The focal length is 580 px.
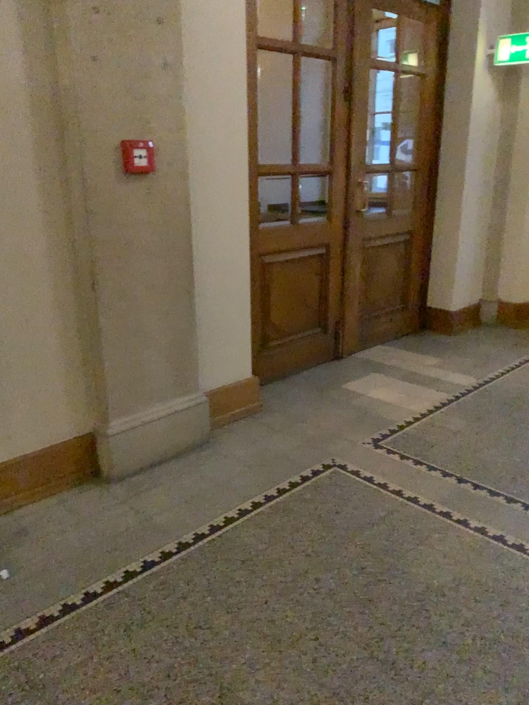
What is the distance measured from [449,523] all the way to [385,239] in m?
2.76

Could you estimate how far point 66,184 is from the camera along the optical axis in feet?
8.11

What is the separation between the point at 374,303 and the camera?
4.80 metres

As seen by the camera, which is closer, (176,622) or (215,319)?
(176,622)

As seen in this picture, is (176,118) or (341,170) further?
(341,170)

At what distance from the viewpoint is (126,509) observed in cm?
257

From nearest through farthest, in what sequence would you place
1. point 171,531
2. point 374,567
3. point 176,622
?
1. point 176,622
2. point 374,567
3. point 171,531

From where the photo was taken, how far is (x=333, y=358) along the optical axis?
448 cm

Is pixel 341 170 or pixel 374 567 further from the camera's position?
pixel 341 170

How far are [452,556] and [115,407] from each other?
161 cm

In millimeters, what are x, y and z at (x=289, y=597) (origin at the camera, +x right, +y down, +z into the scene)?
(91, 884, 2035)

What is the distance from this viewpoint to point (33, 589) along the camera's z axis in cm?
209

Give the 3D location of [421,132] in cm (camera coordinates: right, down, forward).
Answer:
(129, -173, 475)

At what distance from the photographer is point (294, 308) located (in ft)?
13.5

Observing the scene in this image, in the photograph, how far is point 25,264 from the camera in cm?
243

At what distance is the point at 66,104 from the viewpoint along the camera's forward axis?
237cm

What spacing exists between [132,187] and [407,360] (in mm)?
2625

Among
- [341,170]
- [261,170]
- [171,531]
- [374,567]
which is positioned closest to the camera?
[374,567]

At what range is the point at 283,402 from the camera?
3705 mm

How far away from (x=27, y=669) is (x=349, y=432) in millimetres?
2000

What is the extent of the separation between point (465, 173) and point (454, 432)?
2571 mm

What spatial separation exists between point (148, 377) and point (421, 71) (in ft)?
11.1

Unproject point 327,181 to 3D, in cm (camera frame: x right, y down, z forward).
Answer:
(45, -113, 405)
